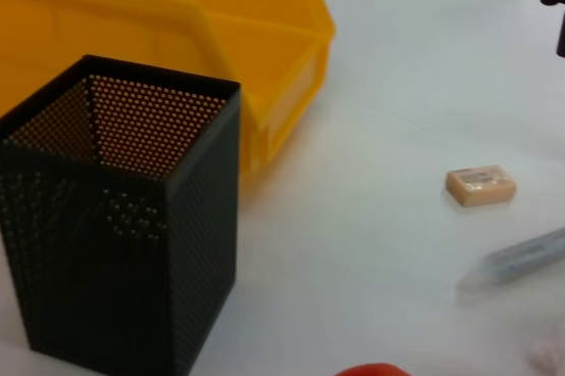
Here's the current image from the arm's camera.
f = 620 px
the eraser width (real)	2.3 centimeters
the eraser distance to camera	35.8 centimeters
